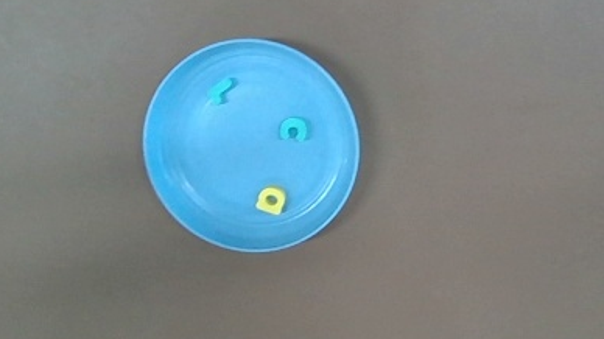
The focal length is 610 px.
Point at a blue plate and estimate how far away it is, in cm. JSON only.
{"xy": [249, 125], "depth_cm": 56.4}
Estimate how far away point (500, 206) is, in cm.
57.3
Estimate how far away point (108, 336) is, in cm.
61.3
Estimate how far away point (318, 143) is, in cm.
56.4
